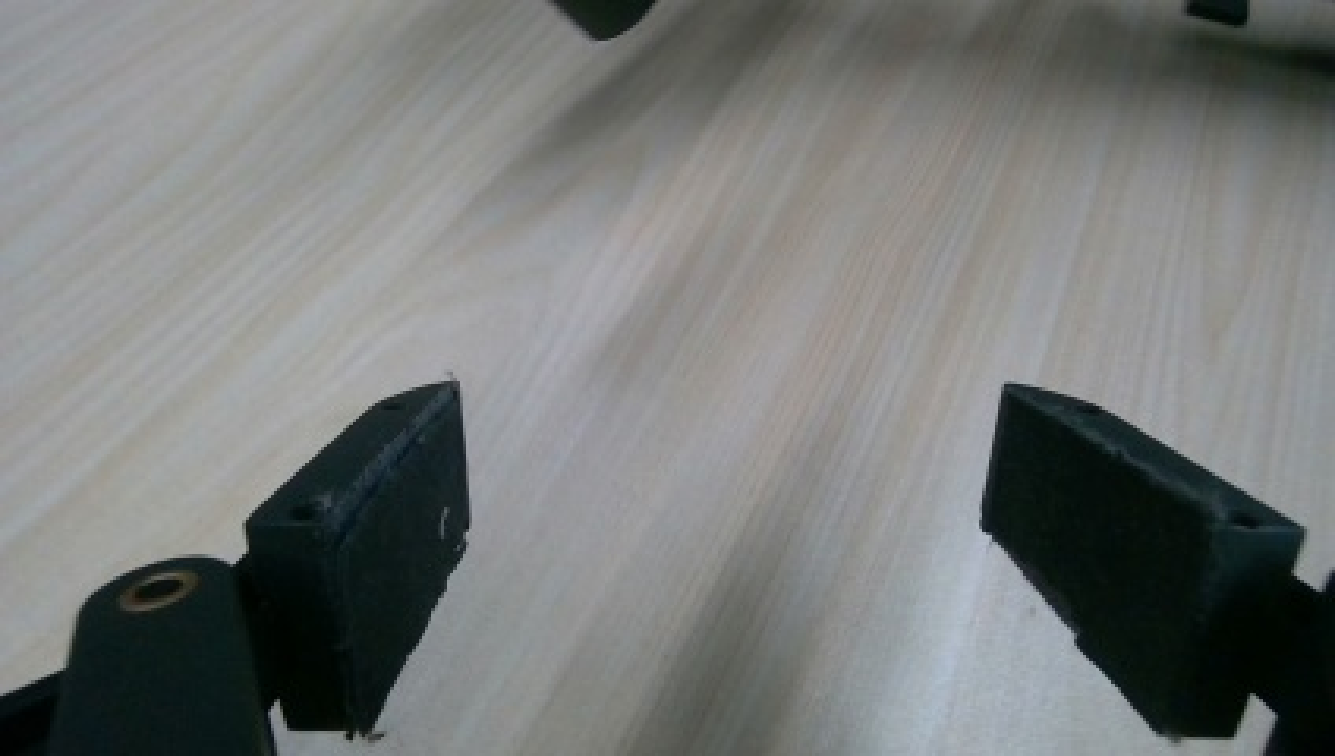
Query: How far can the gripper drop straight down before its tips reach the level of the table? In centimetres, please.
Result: Approximately 4.6cm
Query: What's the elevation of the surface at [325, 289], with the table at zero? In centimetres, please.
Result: Approximately 0.0cm
